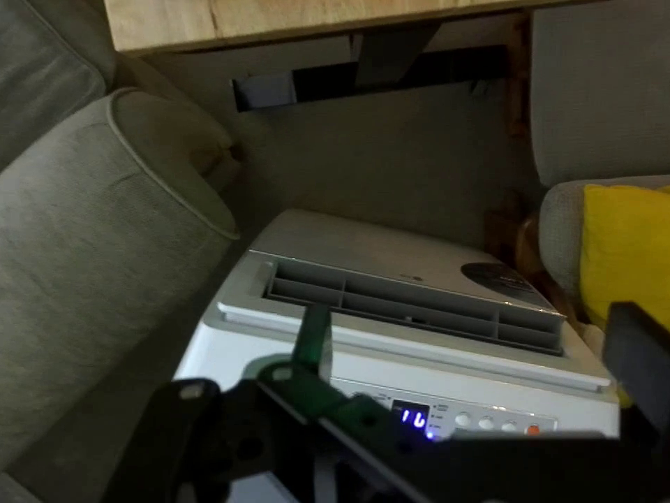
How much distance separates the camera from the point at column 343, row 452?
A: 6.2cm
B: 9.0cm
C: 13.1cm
B
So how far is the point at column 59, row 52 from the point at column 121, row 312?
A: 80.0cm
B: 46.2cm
B
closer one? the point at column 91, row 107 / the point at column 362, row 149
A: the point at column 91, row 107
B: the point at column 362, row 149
A
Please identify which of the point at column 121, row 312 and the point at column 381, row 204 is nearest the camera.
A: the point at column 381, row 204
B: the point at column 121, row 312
B
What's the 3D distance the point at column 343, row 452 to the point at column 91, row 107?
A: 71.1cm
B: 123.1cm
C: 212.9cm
A
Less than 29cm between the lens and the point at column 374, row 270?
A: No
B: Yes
A
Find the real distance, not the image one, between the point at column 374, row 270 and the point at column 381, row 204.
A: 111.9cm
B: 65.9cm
B
